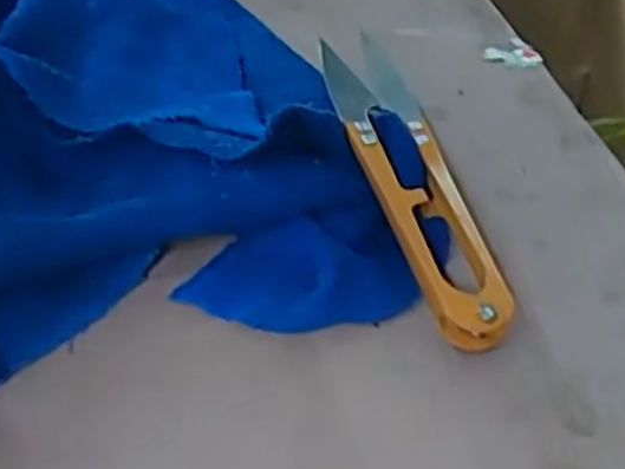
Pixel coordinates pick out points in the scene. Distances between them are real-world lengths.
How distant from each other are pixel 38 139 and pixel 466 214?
11.3cm

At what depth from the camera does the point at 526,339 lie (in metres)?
0.209

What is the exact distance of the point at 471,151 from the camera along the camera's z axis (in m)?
0.259

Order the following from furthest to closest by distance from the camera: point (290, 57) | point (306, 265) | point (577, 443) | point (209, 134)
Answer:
point (290, 57)
point (209, 134)
point (306, 265)
point (577, 443)

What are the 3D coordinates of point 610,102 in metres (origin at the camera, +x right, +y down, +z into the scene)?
(0.407, -0.180, 1.209)

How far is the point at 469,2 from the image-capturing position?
31.8 cm

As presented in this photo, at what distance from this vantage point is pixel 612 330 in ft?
0.692

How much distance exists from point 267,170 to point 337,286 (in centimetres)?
3.6

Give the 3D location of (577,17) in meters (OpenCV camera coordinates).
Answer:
(0.329, -0.270, 1.098)

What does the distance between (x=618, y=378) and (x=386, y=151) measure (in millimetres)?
79

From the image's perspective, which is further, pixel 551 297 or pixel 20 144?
pixel 20 144

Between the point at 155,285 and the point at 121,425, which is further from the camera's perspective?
the point at 155,285

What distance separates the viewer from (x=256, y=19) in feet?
0.995

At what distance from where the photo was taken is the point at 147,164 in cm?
22.5

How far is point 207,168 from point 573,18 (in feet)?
3.192

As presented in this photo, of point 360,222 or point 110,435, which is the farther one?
point 360,222

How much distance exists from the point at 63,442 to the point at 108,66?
11.0cm

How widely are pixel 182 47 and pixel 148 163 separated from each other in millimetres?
65

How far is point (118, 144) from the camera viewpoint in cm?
23.3

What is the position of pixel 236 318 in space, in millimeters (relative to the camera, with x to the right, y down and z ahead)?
(-17, 19, 213)

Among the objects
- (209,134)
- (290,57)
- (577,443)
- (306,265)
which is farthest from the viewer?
(290,57)

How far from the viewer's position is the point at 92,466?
190 millimetres

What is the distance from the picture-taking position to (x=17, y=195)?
0.783 ft
